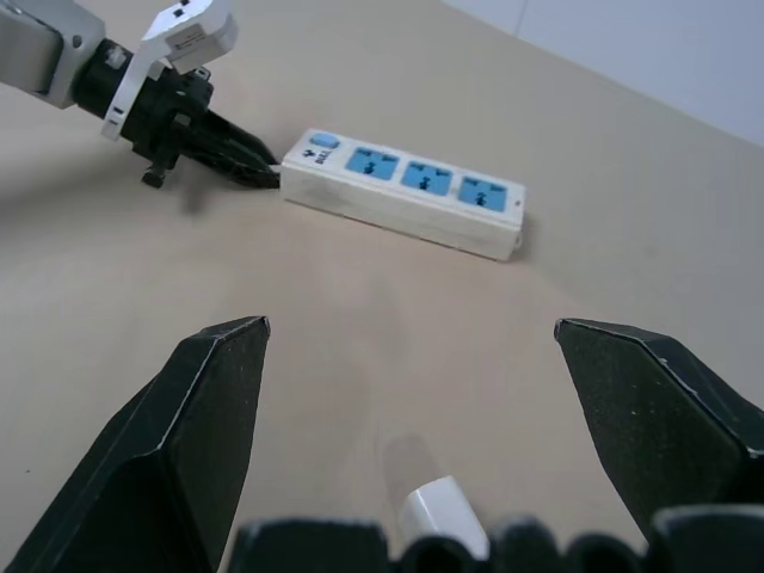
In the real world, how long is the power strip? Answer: About 177 millimeters
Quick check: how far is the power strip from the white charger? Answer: About 215 millimeters
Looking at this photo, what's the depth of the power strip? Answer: About 334 millimeters
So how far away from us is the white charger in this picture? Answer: About 186 millimeters
